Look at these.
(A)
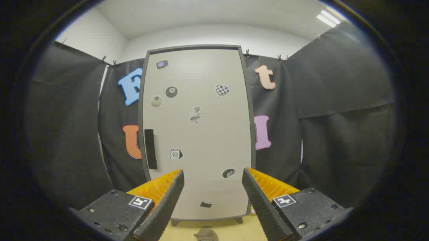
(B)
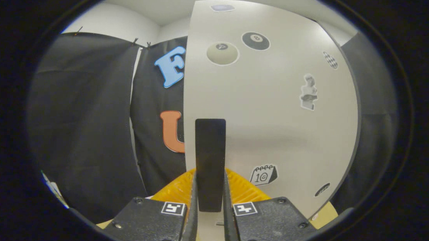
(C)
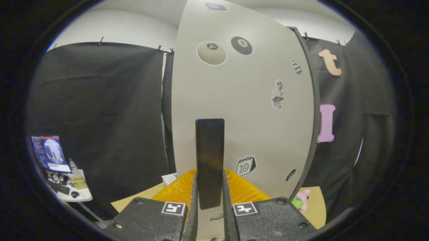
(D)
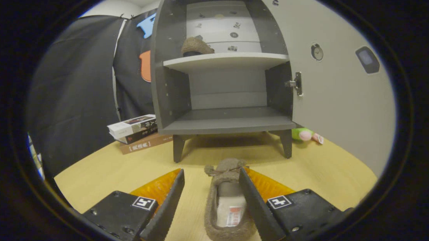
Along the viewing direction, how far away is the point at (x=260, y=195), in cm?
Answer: 8.2
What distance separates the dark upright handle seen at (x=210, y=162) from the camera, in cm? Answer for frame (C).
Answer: 12.8
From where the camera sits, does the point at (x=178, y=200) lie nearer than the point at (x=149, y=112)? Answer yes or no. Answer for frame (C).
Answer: yes
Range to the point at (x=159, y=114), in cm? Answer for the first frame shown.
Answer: 41.0
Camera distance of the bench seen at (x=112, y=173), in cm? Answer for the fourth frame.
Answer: 26.5
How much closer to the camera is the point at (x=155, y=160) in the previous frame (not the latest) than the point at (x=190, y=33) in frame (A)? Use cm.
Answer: 30.4
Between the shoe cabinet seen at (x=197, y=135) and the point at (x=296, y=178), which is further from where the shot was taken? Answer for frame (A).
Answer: point at (x=296, y=178)
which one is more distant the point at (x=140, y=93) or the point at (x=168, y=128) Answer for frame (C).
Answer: point at (x=168, y=128)
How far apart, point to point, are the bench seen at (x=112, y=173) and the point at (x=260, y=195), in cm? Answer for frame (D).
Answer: 43.3
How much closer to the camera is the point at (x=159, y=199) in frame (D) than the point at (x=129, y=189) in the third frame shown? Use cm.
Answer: 69.7
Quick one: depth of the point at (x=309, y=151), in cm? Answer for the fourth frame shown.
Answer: 31.1
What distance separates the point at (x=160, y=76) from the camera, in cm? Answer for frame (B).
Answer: 93.8
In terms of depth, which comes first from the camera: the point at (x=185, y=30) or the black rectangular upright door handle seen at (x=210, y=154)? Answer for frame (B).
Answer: black rectangular upright door handle seen at (x=210, y=154)
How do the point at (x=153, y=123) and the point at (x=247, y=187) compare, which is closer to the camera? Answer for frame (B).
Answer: point at (x=247, y=187)
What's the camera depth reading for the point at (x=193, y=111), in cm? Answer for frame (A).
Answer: 42.2
